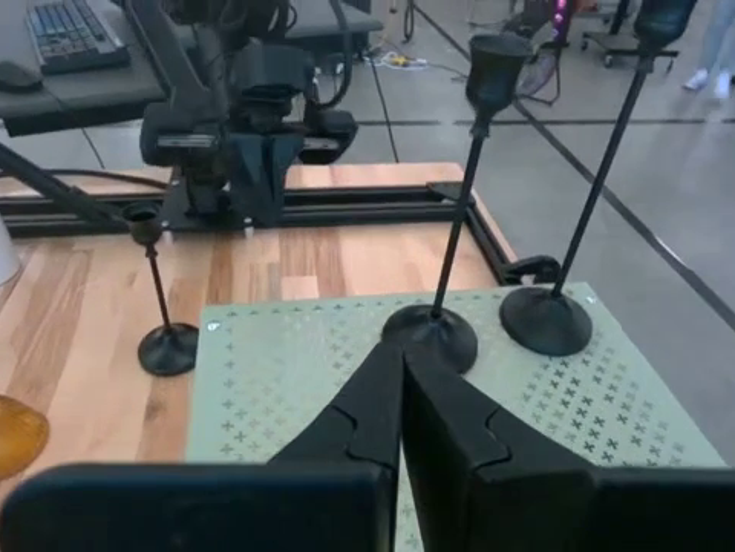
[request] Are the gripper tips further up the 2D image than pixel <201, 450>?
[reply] yes
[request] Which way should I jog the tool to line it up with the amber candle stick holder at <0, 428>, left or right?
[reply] left
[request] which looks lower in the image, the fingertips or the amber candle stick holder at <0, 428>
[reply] the amber candle stick holder at <0, 428>
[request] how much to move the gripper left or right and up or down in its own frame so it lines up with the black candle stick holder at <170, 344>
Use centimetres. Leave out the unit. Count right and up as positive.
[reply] -19.4, -18.1
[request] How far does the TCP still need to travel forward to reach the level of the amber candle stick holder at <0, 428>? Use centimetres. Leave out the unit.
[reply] 23.6
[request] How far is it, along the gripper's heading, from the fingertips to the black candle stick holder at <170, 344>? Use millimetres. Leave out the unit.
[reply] 351
